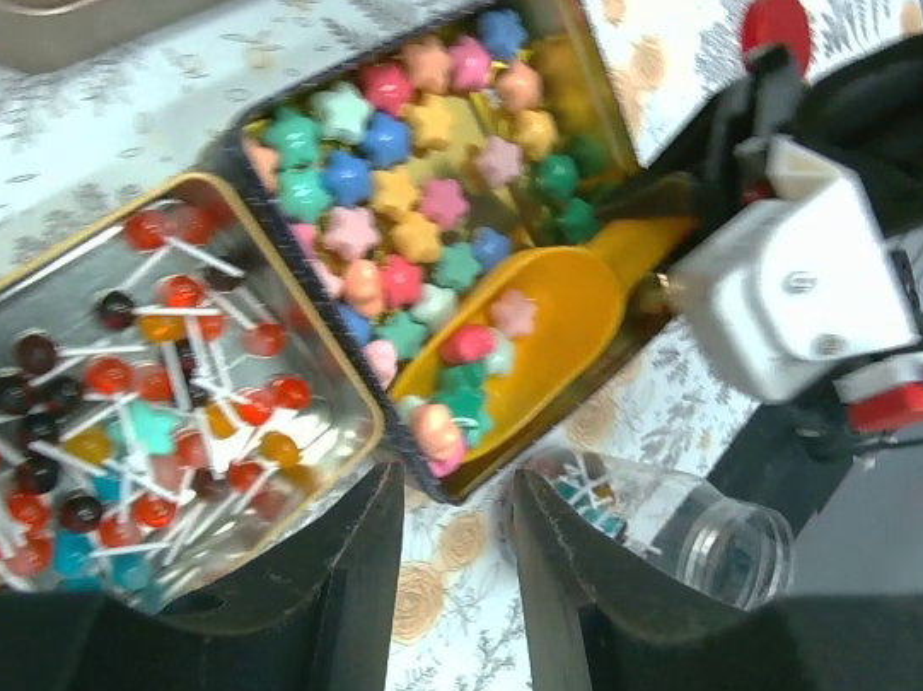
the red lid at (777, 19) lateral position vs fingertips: Right: 0.203 m
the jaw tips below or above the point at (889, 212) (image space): Below
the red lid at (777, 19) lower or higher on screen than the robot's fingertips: Higher
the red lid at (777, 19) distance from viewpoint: 0.428 m
